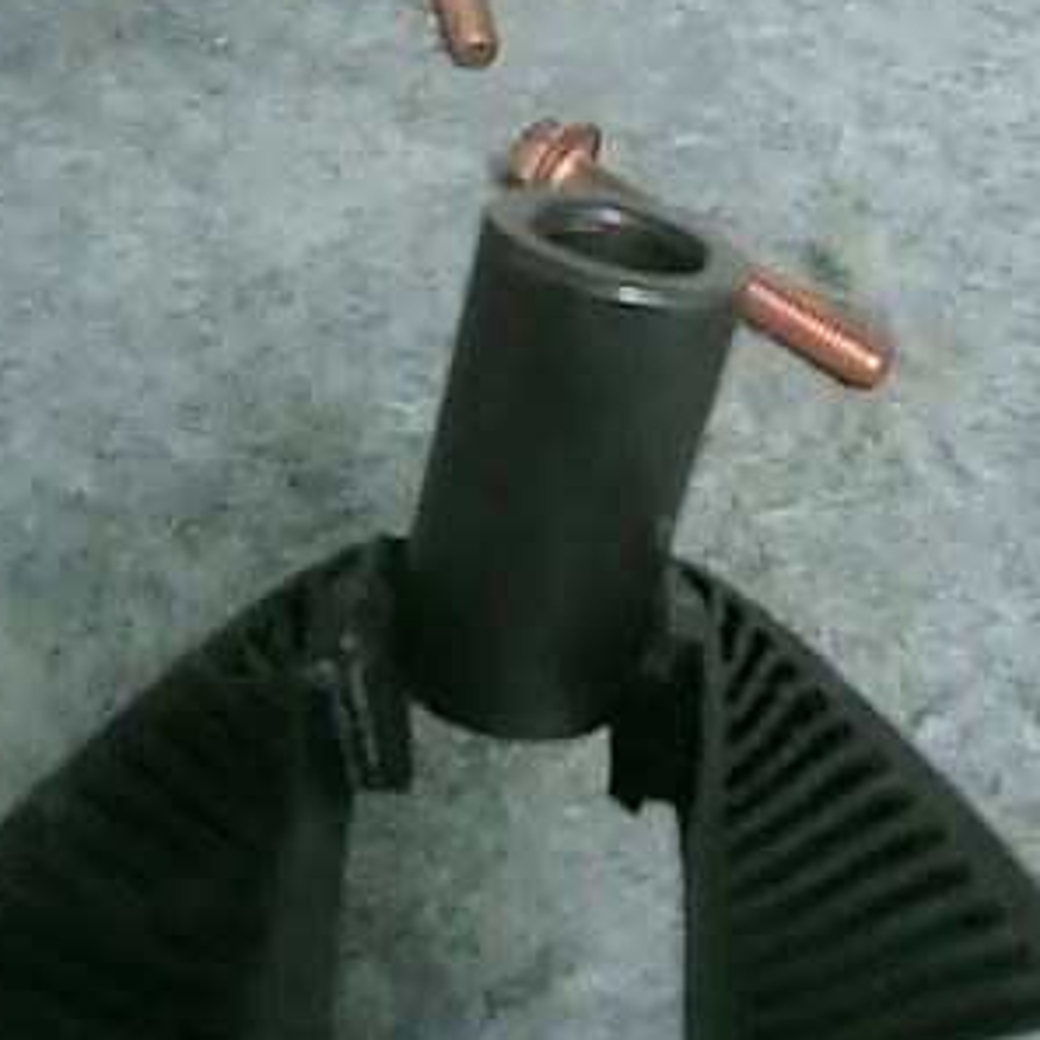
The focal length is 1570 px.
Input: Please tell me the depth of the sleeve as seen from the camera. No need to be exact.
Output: 105 millimetres.
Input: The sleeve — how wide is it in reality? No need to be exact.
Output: 18 millimetres.
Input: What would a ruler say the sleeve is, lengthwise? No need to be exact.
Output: 40 millimetres.
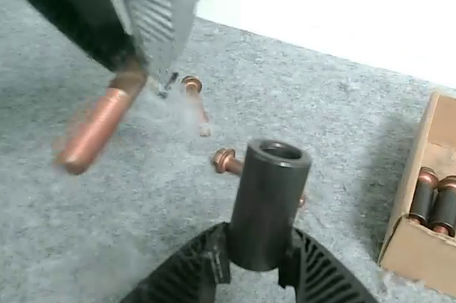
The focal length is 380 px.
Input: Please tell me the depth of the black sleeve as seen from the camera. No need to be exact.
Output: 104 millimetres.
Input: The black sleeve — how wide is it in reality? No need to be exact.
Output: 18 millimetres.
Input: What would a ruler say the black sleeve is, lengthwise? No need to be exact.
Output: 40 millimetres.
